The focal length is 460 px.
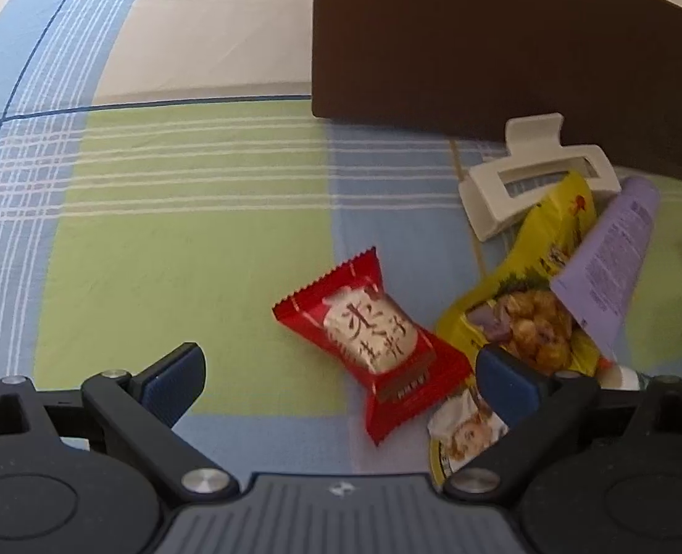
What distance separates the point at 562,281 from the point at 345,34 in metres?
0.14

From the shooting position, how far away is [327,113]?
23.8 centimetres

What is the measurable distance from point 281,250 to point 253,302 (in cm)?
2.9

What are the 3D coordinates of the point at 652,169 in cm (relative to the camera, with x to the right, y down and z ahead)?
(20.4, -6.6, 24.6)

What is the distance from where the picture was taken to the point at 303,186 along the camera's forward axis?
232 millimetres

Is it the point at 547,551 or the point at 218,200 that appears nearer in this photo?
the point at 547,551

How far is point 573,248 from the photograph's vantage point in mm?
201

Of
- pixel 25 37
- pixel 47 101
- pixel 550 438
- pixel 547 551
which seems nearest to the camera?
pixel 547 551

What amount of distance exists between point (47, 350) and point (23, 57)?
0.23m

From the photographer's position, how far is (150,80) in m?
0.25

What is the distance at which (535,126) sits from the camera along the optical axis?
213mm

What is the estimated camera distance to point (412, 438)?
7.38 inches

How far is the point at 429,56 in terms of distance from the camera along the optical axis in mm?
191

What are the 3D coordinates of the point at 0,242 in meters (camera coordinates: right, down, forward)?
(-0.192, -0.015, 0.208)

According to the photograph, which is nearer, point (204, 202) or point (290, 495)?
point (290, 495)

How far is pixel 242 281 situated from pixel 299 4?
0.682 feet

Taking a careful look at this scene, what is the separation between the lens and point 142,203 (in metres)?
0.22

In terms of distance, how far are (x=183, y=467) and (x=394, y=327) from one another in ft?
0.40

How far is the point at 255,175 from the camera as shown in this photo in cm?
23.3

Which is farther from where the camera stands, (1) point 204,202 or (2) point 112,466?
(1) point 204,202

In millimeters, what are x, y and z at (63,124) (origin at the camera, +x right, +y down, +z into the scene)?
(-174, -92, 238)

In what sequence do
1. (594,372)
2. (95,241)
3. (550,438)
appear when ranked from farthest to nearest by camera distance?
(95,241) > (594,372) > (550,438)

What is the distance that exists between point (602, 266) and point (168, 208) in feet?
0.70
